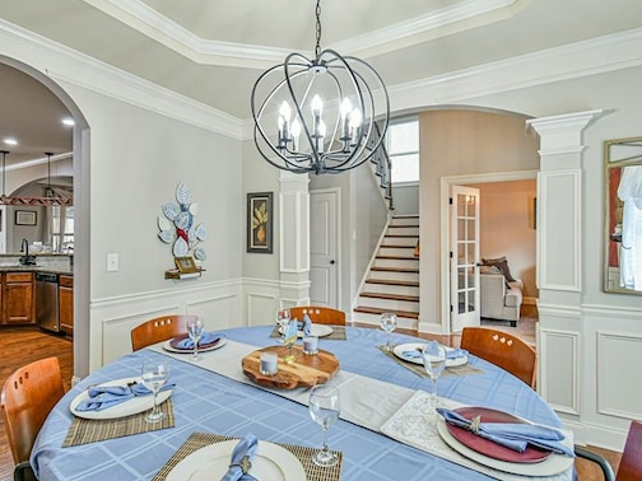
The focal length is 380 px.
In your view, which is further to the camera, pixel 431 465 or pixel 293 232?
pixel 293 232

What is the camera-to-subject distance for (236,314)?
4004mm

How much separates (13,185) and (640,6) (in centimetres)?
939

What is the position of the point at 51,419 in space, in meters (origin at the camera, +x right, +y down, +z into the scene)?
(-0.86, 0.57, 1.15)

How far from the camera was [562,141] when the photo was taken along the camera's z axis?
2664 millimetres

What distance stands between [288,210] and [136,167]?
143cm

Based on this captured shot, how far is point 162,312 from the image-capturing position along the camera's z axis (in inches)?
125

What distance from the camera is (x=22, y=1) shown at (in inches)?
73.4

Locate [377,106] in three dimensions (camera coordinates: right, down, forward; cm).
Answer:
(47, -114, 330)

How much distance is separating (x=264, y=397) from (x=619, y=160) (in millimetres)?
2601

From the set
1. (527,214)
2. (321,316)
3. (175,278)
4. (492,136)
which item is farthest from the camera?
(527,214)

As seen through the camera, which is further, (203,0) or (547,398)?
(547,398)

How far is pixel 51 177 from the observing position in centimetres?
685

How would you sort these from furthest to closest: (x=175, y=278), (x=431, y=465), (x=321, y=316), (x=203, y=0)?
1. (x=175, y=278)
2. (x=321, y=316)
3. (x=203, y=0)
4. (x=431, y=465)

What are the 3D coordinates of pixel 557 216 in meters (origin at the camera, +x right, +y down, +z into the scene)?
(1.56, -0.16, 2.72)

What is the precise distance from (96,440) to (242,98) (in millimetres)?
2946

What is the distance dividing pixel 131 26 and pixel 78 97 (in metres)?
0.71

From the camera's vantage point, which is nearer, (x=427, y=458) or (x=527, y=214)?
(x=427, y=458)

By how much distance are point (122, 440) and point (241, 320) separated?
3.01 m

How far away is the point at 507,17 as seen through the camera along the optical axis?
7.41 ft

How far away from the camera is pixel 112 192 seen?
8.96ft

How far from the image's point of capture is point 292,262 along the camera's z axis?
3.76m

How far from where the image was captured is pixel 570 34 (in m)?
2.48
